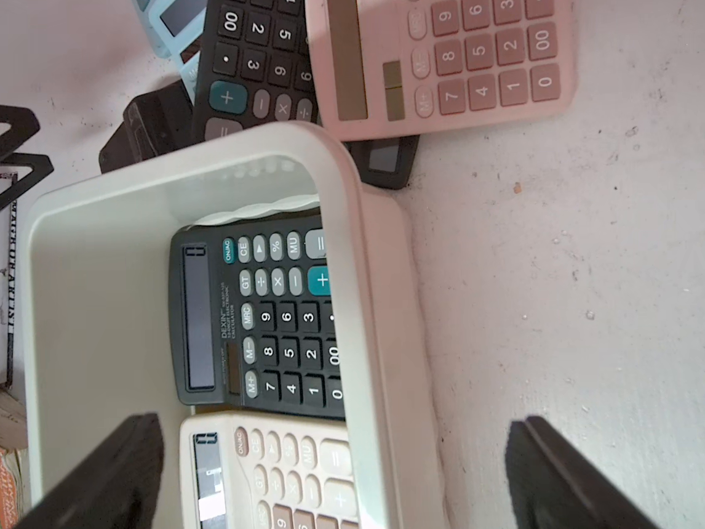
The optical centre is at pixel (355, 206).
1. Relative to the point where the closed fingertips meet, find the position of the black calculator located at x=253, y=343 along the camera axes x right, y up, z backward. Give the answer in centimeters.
(-6.2, -3.8, -19.0)
